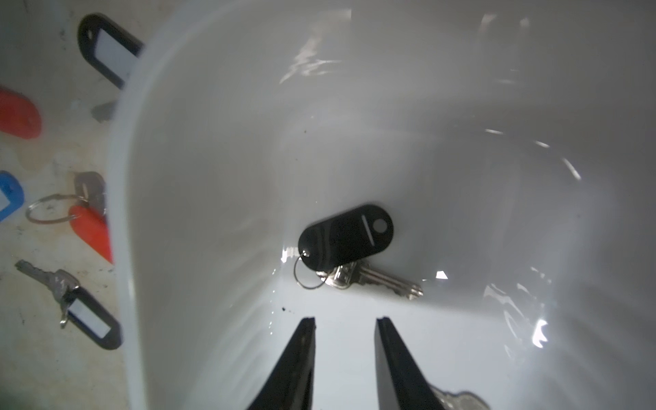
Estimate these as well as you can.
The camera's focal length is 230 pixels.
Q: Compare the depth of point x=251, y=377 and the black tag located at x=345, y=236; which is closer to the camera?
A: black tag located at x=345, y=236
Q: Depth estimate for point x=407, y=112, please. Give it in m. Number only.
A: 0.094
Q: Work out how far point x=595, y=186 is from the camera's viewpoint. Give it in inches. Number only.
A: 3.4
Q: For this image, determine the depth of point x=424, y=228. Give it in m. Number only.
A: 0.103
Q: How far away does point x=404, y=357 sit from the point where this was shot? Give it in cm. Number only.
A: 7.2
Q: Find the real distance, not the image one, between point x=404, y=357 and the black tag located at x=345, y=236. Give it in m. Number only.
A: 0.052
